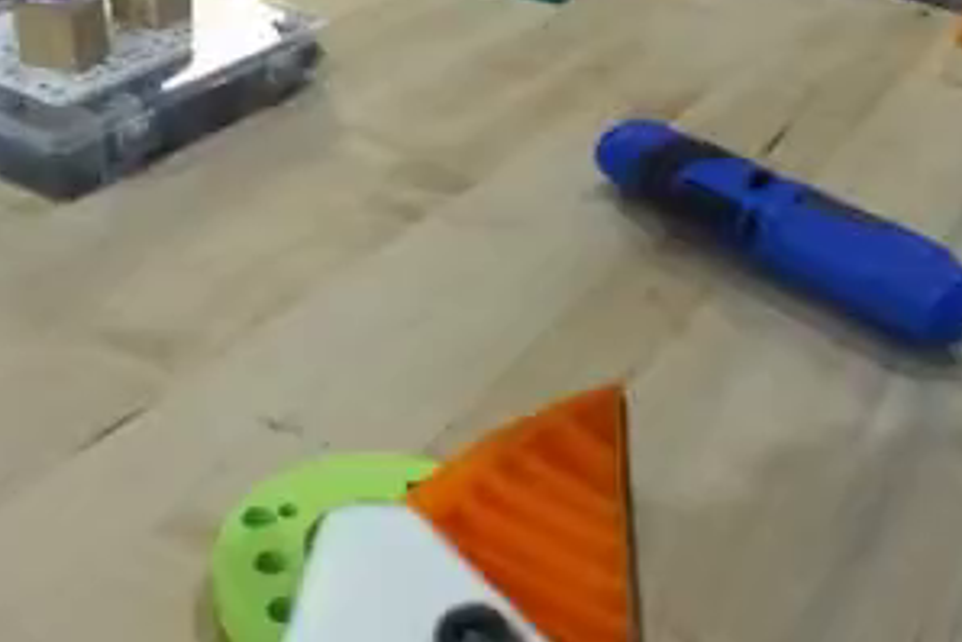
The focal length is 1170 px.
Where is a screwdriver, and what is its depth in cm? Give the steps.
Position in the image: (798, 233)
Endpoints: (779, 283), (823, 193)
Size in pixels = √((823 - 779)² + (283 - 193)²) = 100 px
Actual size ≈ 4.4 cm
Distance from the camera = focal length · actual size / size in pixels = 1170 · 4.4 / 100 = 51.5 cm
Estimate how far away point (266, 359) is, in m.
0.437
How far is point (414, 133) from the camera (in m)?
0.601
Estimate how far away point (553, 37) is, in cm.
73.3
